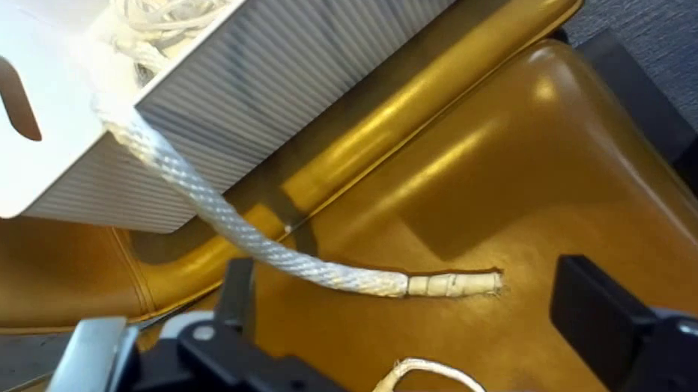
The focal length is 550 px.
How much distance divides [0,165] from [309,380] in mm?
348

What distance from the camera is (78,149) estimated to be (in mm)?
328

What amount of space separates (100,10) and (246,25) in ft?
1.109

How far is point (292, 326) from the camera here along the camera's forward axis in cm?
43.5

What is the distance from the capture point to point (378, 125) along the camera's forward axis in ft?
1.400

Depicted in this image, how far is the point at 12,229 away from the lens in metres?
0.402

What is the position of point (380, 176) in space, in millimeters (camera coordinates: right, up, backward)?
(24, 15, -429)

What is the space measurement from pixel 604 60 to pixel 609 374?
3.357ft

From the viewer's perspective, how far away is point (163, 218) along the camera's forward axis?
0.452m

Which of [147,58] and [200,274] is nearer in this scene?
[200,274]

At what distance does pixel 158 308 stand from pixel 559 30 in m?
0.378

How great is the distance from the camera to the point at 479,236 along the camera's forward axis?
0.398m

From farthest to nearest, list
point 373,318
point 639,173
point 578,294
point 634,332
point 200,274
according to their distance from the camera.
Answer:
point 200,274 → point 373,318 → point 639,173 → point 578,294 → point 634,332

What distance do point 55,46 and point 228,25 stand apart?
319mm

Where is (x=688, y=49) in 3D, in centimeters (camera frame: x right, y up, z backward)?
(57.4, 24.8, -99.2)

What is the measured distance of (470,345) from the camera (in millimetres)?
388

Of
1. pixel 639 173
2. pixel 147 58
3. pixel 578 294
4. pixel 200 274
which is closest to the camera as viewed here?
pixel 578 294

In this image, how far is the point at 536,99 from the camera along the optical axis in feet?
1.293

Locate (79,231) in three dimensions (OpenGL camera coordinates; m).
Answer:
(-0.227, -0.030, -0.447)

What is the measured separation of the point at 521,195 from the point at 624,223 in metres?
0.065

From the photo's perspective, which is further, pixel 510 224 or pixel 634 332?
pixel 510 224

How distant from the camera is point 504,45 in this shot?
0.403 meters

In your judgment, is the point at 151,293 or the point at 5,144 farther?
the point at 151,293
